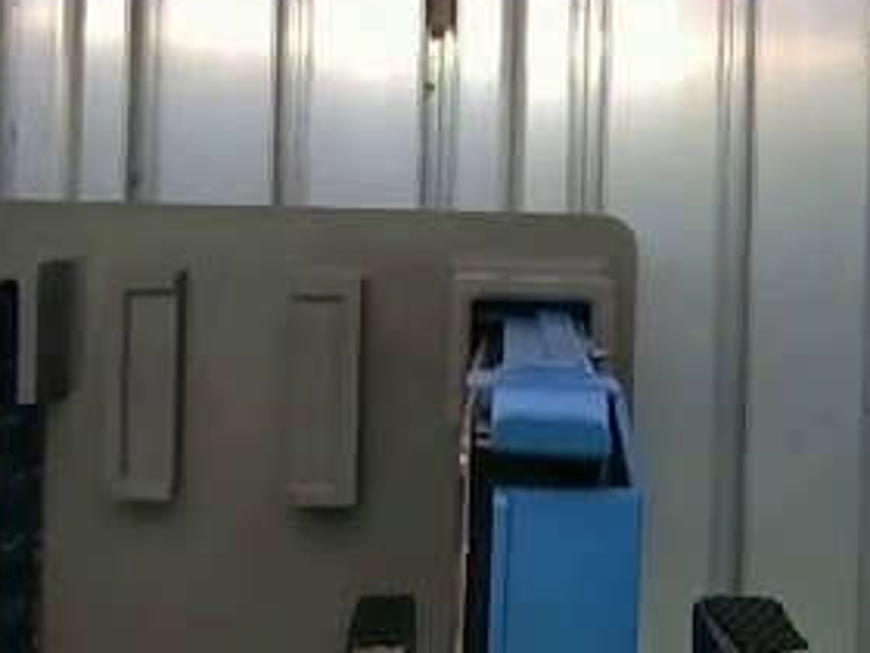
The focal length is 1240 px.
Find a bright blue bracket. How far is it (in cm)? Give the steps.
Pixel: (563, 542)
Edges: (493, 501), (642, 492)
Apparent span = sqrt((642 - 493)^2 + (501 - 492)^2) = 149 px
Actual span ≈ 2.1 cm
Depth = focal length * actual span / apparent span = 1240 * 2.1 / 149 = 17.5 cm
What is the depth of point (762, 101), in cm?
33.1
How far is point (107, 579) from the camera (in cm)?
32.4
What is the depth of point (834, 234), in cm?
33.0
